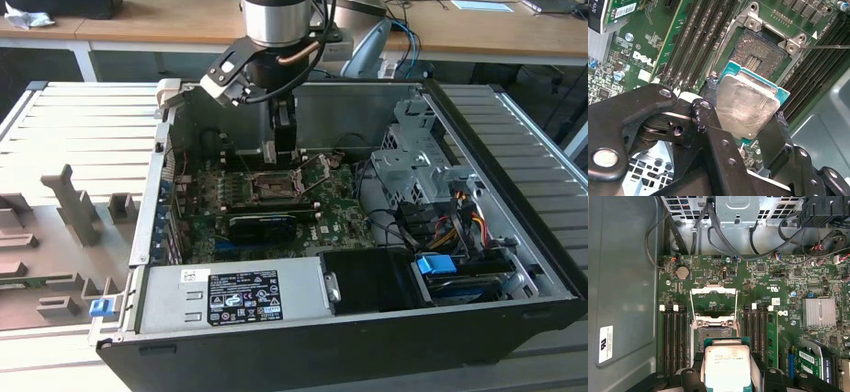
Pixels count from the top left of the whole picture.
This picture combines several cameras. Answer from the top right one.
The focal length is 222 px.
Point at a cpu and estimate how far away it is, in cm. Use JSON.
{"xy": [748, 107], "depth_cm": 14.5}
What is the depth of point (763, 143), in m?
0.147
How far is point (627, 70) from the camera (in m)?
0.237
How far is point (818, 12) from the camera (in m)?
0.198
